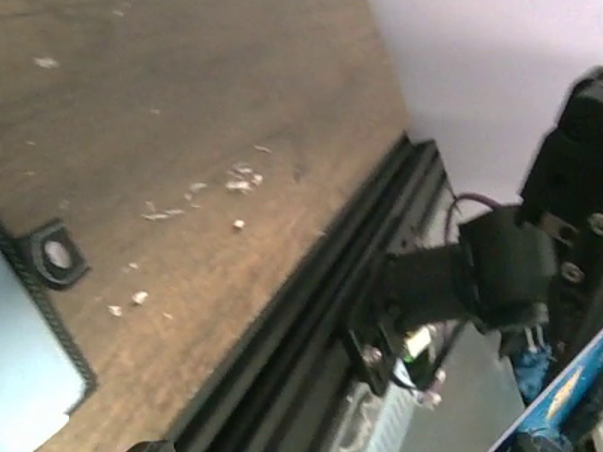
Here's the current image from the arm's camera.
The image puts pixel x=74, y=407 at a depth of 21.7 cm.
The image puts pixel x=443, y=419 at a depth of 54.0 cm.
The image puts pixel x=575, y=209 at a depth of 18.8 cm.
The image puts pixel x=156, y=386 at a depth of 25.7 cm.
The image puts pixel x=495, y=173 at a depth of 73.7 cm.
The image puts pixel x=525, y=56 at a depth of 66.8 cm.
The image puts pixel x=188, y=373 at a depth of 27.5 cm.
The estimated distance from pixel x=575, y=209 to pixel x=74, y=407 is 19.0 cm.
